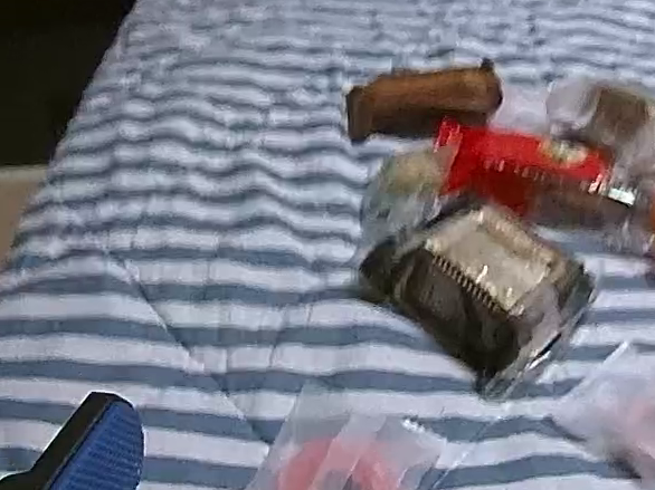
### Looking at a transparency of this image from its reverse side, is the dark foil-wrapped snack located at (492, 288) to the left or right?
left

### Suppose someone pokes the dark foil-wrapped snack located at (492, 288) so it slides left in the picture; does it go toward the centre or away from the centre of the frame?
toward the centre

